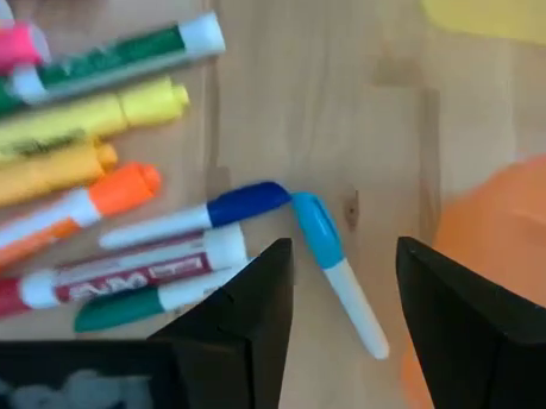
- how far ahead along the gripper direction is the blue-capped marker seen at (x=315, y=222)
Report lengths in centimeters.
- About 7.0 cm along the axis.
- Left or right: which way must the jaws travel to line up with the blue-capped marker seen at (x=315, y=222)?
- Left, I think.
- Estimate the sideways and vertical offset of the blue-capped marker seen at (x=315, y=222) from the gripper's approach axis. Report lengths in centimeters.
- It's 1.1 cm left and 2.1 cm down.
